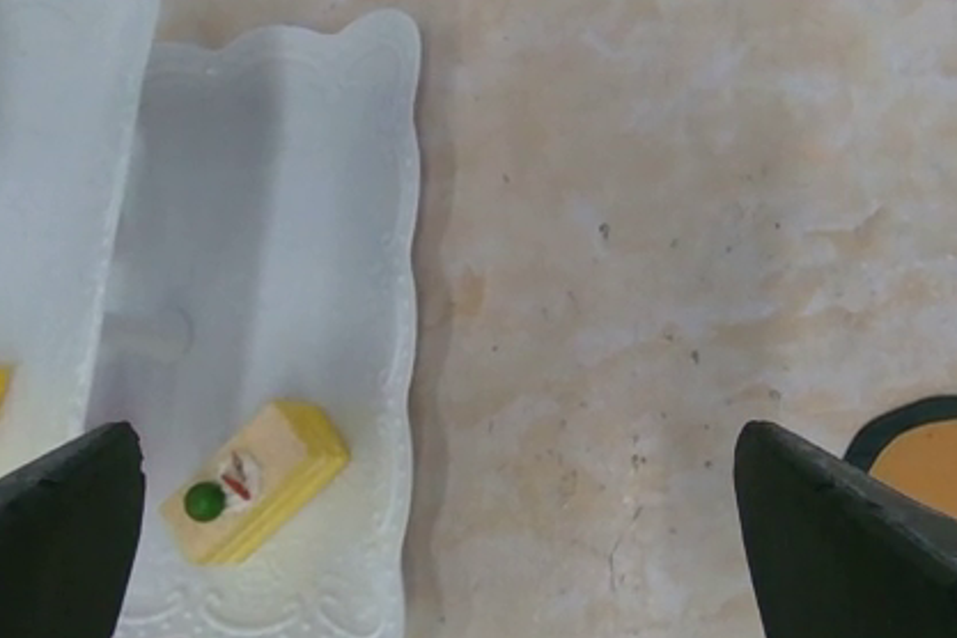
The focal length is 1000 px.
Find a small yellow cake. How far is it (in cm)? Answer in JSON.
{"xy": [278, 462], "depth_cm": 35.5}
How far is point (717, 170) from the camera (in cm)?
35.4
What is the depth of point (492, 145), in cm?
38.6
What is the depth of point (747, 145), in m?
0.351
